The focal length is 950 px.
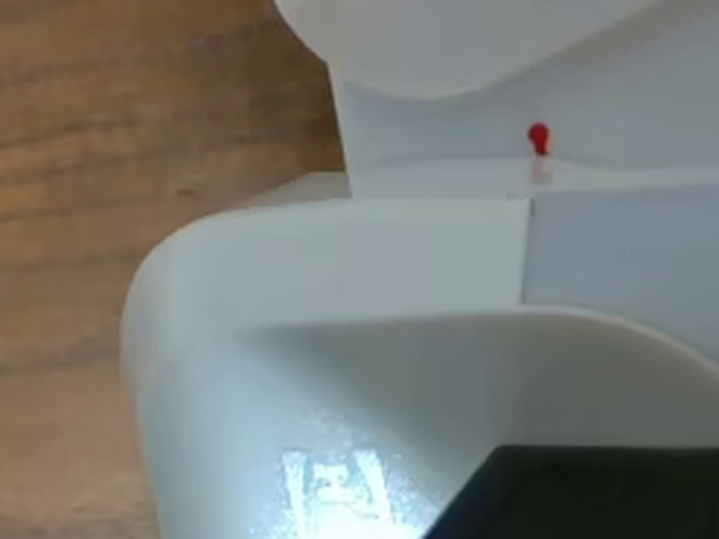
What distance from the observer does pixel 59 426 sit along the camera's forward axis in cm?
15.9

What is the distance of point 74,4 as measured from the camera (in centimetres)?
13.5

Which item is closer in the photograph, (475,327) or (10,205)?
(475,327)

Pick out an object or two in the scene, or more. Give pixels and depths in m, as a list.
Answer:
- charger [344, 388]: 0.068 m

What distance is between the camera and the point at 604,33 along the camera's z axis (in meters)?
0.081

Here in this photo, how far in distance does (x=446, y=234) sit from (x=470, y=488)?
0.018 meters

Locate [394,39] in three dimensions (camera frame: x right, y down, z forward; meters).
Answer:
(0.003, -0.021, 0.089)

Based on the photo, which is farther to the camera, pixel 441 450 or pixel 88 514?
pixel 88 514

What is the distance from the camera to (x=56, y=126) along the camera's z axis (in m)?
0.142

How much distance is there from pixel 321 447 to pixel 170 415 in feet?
0.048

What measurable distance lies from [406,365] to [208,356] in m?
0.016

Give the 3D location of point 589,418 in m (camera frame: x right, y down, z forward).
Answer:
(0.015, 0.010, 0.062)

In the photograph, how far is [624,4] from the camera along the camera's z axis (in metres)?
0.080

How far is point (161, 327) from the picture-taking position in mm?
76

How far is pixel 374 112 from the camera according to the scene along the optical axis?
0.094 metres

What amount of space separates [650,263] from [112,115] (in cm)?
9.6

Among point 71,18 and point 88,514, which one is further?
point 88,514

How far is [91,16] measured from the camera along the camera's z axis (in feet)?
0.440
